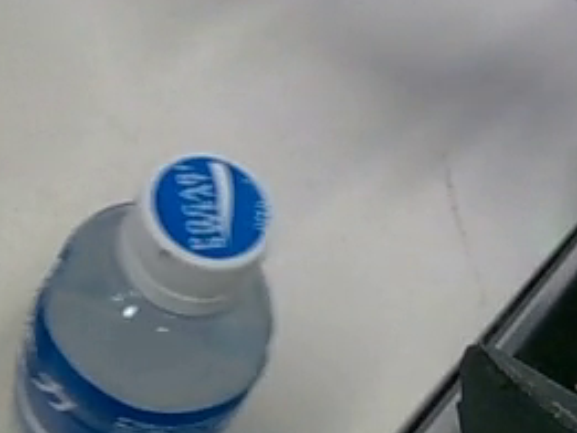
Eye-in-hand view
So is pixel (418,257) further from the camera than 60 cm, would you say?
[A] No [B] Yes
[A] No
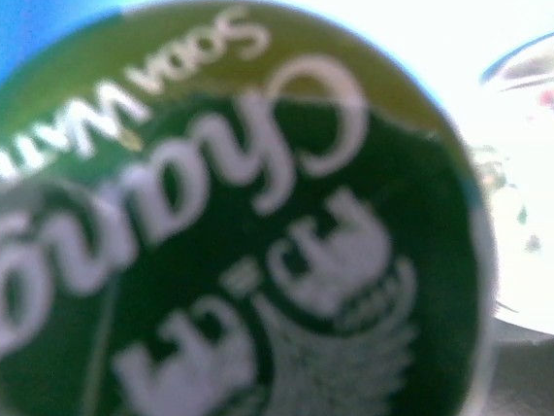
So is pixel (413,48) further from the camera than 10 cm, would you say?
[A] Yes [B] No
[A] Yes
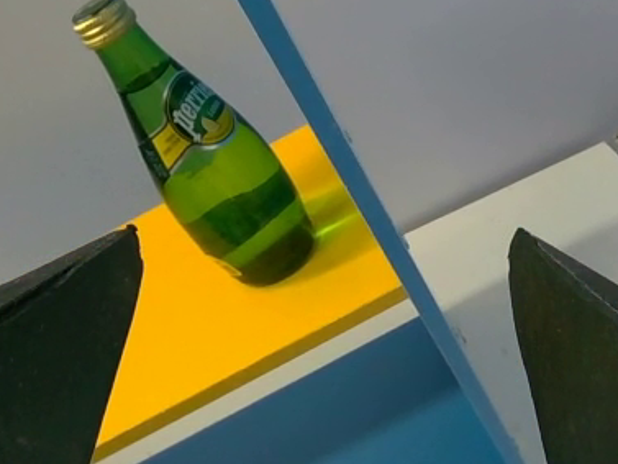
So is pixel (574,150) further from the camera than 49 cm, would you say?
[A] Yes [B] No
[A] Yes
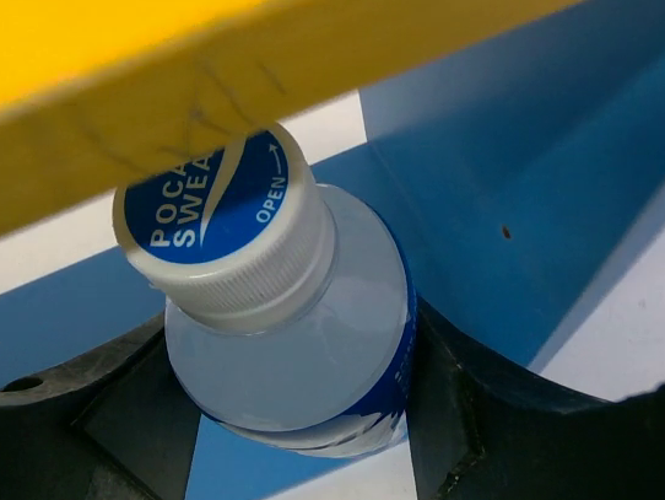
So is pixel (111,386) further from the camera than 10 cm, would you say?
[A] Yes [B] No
[B] No
